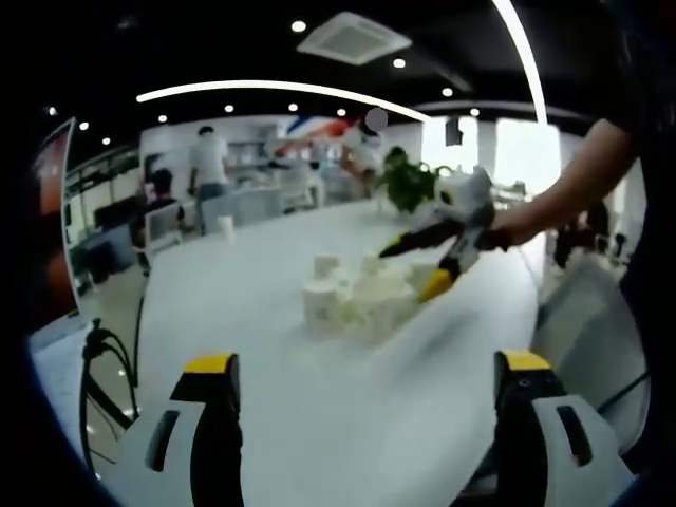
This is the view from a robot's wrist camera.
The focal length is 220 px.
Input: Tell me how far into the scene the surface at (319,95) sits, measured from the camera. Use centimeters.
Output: The surface at (319,95) sits about 446.9 cm away.
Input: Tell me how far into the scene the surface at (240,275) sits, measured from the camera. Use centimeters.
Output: The surface at (240,275) sits about 53.5 cm away.
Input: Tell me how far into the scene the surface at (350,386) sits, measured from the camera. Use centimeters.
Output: The surface at (350,386) sits about 25.8 cm away.
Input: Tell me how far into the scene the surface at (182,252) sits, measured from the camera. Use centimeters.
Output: The surface at (182,252) sits about 70.5 cm away.
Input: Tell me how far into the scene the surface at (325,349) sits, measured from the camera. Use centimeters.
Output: The surface at (325,349) sits about 32.1 cm away.
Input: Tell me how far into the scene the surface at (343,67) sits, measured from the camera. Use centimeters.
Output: The surface at (343,67) sits about 278.2 cm away.
